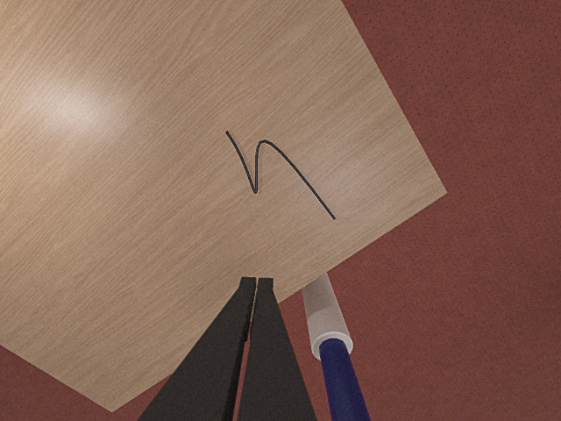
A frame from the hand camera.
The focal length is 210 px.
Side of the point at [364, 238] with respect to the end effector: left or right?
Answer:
right
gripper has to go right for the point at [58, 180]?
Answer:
no
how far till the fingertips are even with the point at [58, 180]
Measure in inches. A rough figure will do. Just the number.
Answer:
10
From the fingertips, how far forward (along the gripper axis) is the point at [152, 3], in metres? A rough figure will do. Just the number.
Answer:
0.25
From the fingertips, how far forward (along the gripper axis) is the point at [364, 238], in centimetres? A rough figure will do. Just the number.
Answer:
26
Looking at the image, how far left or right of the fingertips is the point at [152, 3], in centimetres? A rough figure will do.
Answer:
left by 16
